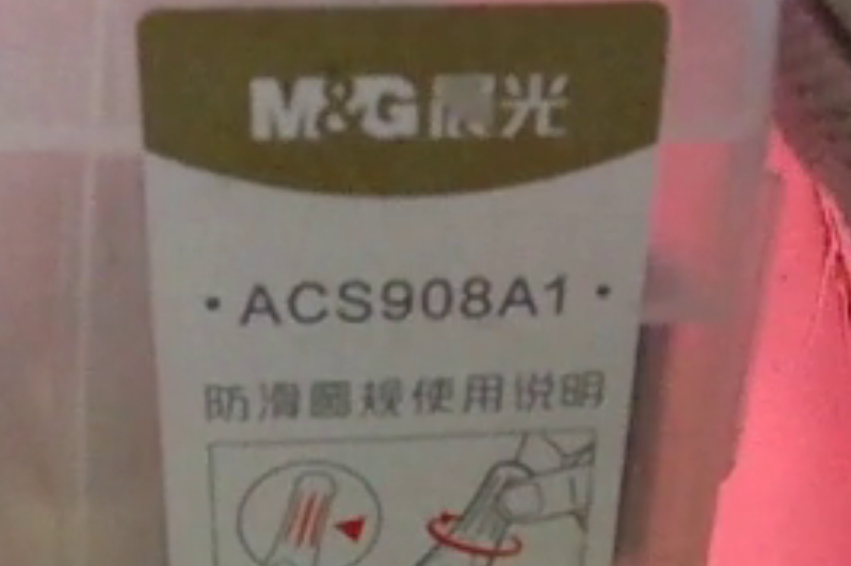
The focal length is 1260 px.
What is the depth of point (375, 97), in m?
0.07
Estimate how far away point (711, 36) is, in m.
0.07
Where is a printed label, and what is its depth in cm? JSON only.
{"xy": [398, 196], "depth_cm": 6.7}
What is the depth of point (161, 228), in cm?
6.7
